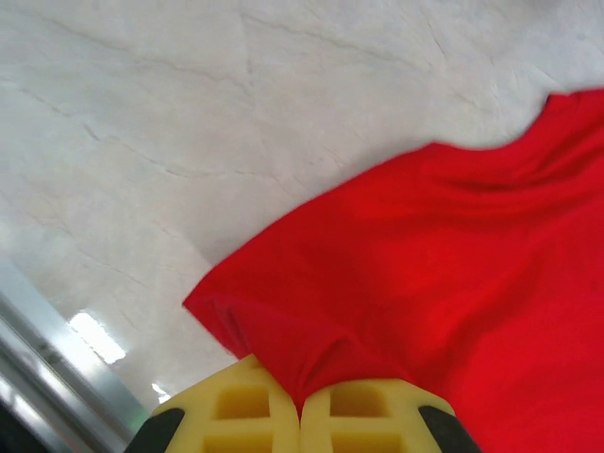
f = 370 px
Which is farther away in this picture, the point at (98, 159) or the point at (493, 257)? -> the point at (493, 257)
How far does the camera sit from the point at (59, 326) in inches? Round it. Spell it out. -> nine inches
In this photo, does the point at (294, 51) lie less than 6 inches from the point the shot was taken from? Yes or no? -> no
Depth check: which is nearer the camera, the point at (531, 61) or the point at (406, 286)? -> the point at (406, 286)
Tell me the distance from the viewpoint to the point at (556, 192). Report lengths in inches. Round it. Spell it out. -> ten inches
